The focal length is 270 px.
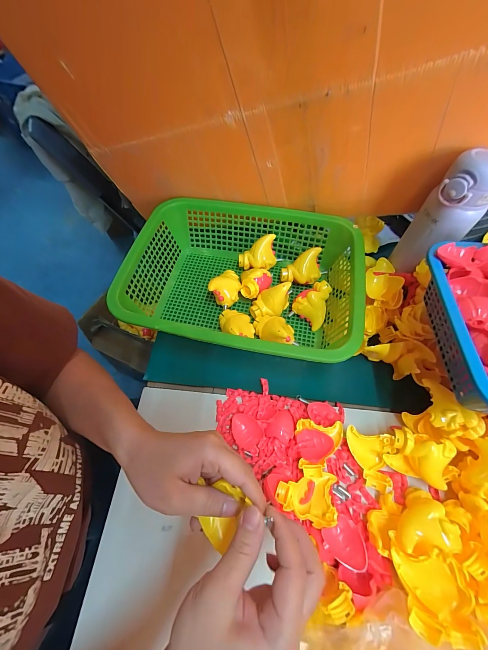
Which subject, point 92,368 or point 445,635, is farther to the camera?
point 92,368

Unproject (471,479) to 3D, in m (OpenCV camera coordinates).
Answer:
(0.249, 0.171, 0.295)

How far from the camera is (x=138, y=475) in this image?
0.22 meters

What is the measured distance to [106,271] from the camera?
1.63 metres

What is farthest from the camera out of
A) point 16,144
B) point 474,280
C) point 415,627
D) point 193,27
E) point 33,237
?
point 16,144

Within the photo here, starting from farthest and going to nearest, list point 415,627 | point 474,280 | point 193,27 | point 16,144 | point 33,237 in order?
point 16,144 → point 33,237 → point 474,280 → point 415,627 → point 193,27

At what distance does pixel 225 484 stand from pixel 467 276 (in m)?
0.34

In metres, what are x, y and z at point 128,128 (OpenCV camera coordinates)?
(-0.164, -0.277, 0.385)

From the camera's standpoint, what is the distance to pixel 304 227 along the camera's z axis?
466 millimetres

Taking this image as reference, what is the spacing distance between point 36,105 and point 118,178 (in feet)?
1.46

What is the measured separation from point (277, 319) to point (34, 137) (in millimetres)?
703

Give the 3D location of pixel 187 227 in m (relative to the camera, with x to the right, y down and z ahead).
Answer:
(-0.106, -0.181, 0.503)

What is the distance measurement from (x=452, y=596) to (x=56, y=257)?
205.9 centimetres

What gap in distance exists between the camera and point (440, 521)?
27.8 cm

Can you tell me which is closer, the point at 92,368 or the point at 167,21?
the point at 167,21

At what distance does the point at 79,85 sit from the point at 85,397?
38.4cm

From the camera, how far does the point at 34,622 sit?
22.8cm

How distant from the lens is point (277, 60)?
30.0 centimetres

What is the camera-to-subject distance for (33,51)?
0.32 metres

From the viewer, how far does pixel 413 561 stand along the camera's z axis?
26.6 centimetres

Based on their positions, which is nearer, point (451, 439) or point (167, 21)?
point (167, 21)

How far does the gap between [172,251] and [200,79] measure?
26.5cm

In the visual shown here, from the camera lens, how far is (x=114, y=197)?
34.69 inches
